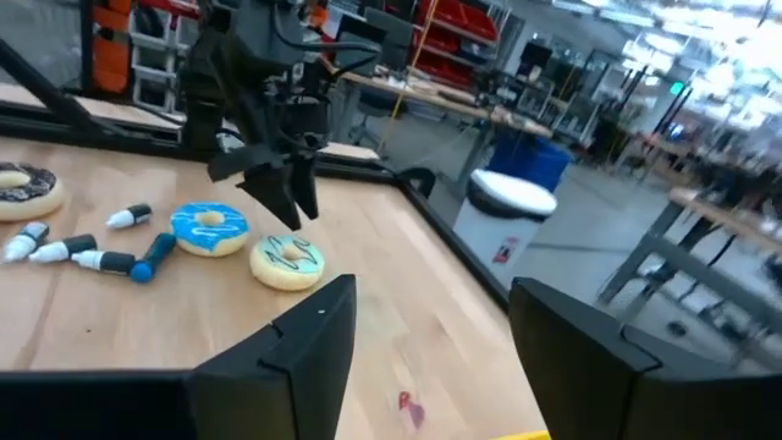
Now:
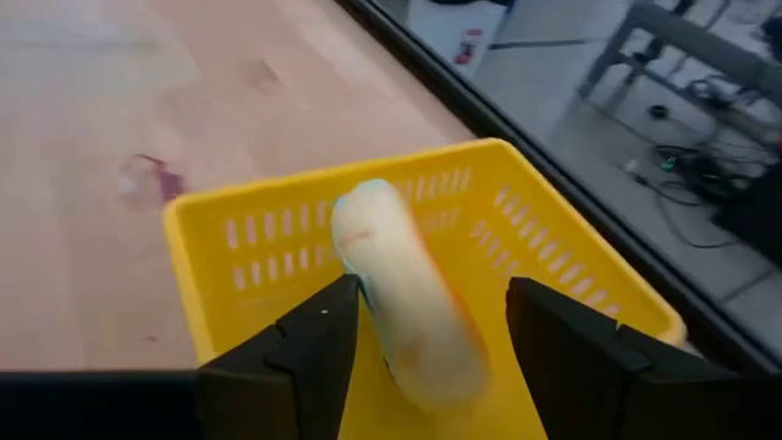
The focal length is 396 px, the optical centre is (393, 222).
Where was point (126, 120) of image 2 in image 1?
[380, 359]
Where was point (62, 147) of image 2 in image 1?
[357, 376]
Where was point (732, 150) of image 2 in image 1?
hidden
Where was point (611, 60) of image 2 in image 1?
[630, 275]
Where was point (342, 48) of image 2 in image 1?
[476, 308]
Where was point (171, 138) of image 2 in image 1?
[405, 375]
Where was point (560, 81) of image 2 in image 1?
[582, 285]
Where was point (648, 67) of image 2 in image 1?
[664, 287]
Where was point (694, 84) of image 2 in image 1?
[709, 310]
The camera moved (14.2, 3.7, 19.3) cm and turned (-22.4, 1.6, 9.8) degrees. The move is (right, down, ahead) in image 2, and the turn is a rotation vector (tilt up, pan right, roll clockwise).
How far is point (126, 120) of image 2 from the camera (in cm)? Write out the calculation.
In image 1: (380, 359)
Lens distortion: small
With the camera's turn undone = (380, 359) rotated by (22.4, -1.6, -9.8) degrees = (379, 201)
Shift in x = 379 - 126 = 253 px
Pixels from centre = 379 - 393 = -14 px
Depth = (focal length × move right - pixels from centre × move ahead) / shift = (396 × 14.2 - (-14) × 19.3) / 253 = (5623.2 - (-270.2)) / 253 = 5893.4 / 253 = 23.3 cm
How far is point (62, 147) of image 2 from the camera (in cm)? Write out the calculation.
In image 1: (357, 376)
Lens distortion: small
With the camera's turn undone = (357, 376) rotated by (22.4, -1.6, -9.8) degrees = (361, 219)
Shift in x = 361 - 62 = 299 px
Pixels from centre = 361 - 393 = -32 px
Depth = (focal length × move right - pixels from centre × move ahead) / shift = (396 × 14.2 - (-32) × 19.3) / 299 = (5623.2 - (-617.6)) / 299 = 6240.8 / 299 = 20.9 cm
